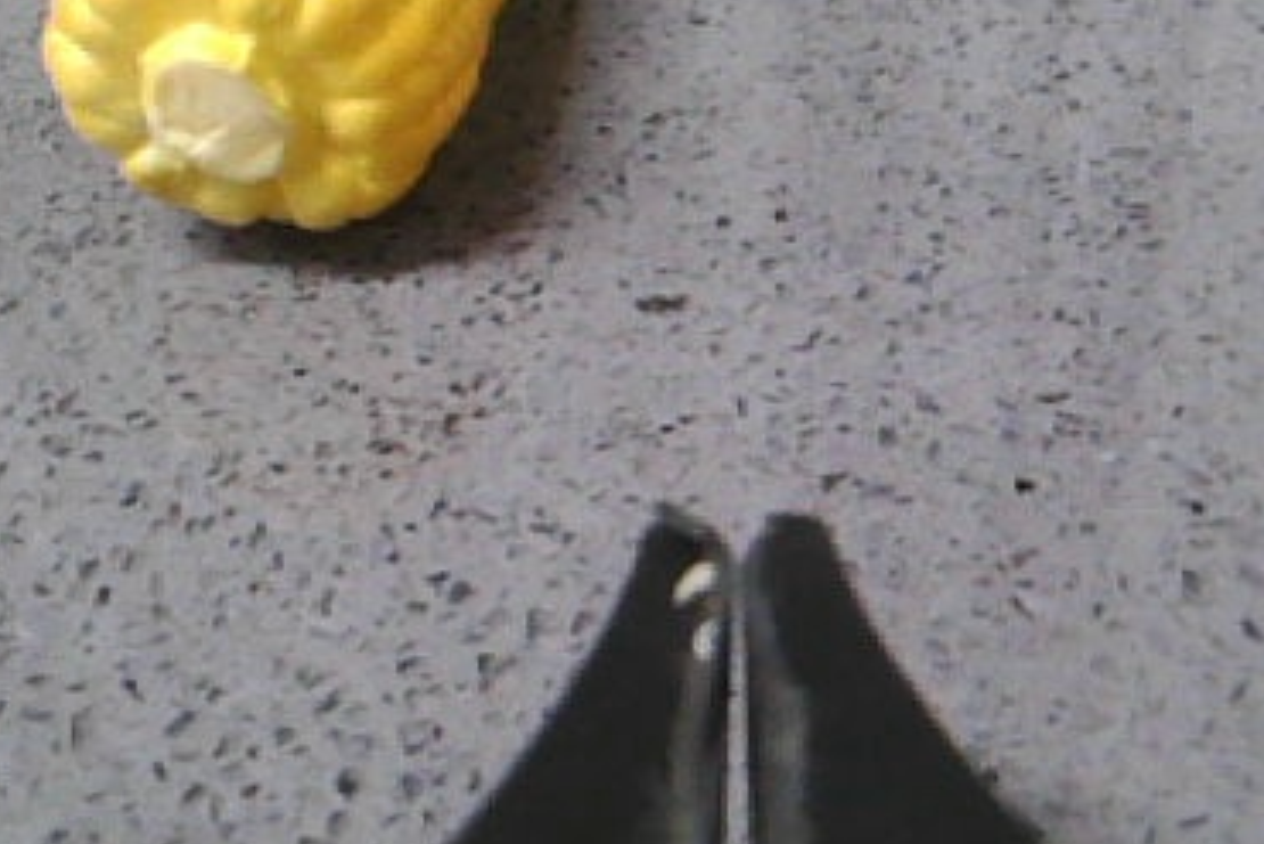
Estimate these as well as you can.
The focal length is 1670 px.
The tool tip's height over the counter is 40 mm.
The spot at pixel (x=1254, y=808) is 0 mm above the counter.
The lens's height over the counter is 137 mm.
